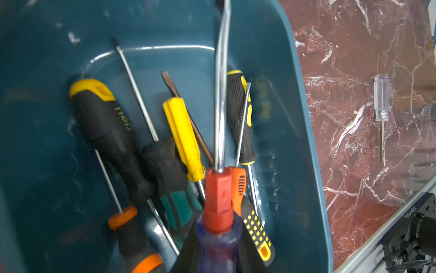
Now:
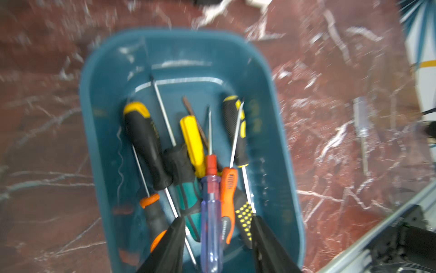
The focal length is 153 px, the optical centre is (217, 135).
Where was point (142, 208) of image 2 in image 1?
[112, 231]
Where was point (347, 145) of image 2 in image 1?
[363, 131]
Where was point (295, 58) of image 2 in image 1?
[309, 24]
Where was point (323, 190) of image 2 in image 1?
[338, 184]
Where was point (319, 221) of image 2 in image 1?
[333, 219]
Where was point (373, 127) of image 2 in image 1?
[391, 109]
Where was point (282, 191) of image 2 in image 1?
[302, 197]
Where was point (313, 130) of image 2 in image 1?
[328, 114]
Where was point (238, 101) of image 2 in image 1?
[242, 77]
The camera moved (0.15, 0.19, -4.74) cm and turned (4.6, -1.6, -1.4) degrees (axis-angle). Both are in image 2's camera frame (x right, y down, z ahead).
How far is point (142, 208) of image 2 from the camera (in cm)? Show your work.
Same point in image 1: (112, 231)
Lens distortion: small, but non-square pixels can throw off triangulation
Depth by eye: about 15.7 cm
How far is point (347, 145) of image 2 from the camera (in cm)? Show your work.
Same point in image 1: (363, 131)
Lens distortion: small
Without the rotation = (363, 131) rotated by (-4.6, 1.6, 1.4) degrees = (372, 147)
Disparity in x = 372 - 347 = 25 px
Pixels from centre = 372 - 217 = 155 px
Depth = (focal length * move right - pixels from centre * move ahead) / disparity = (153 * 0.15 - 155 * (-4.74)) / 25 = (22.95 - (-734.7)) / 25 = 757.65 / 25 = 30.3 cm
